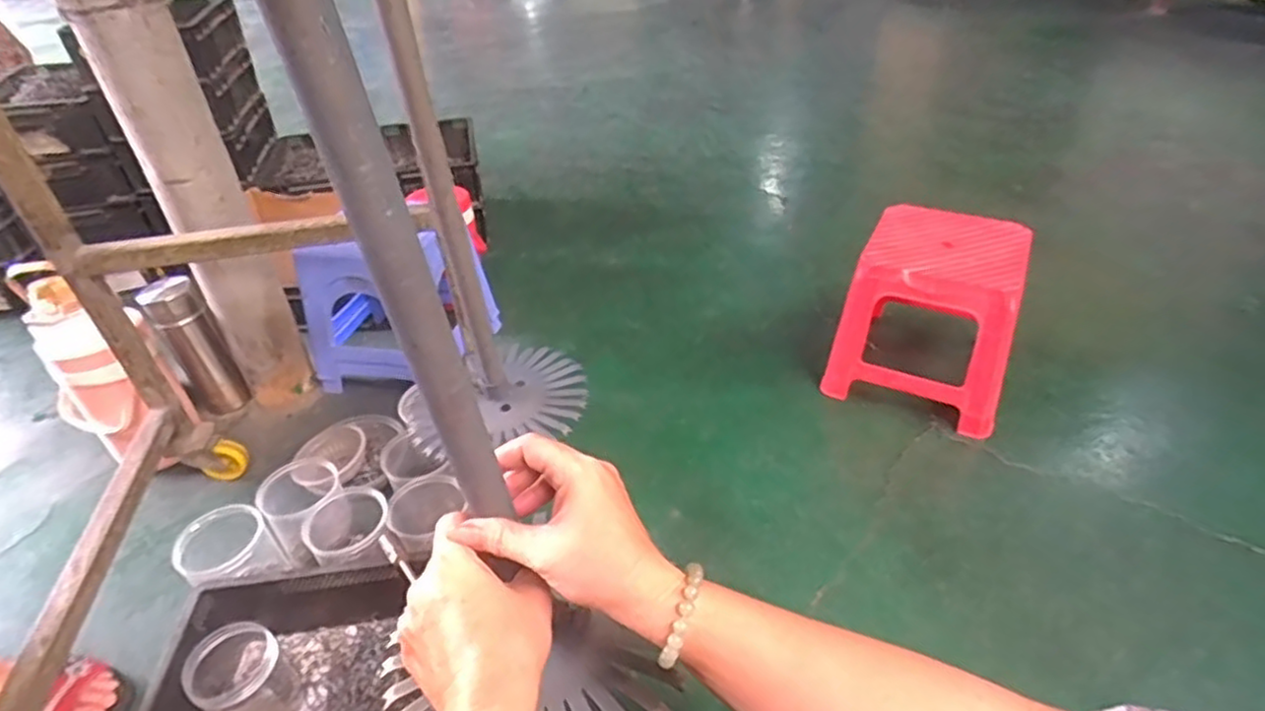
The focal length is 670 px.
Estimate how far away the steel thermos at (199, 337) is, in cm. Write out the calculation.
Edges: (158, 280), (234, 411)
Physical span across the view ≈ 26.7 cm
Apparent span = √((234 - 158)² + (411 - 280)²) = 151 px
Depth = focal length · physical span / apparent span = 670 · 26.7 / 151 = 118.5 cm
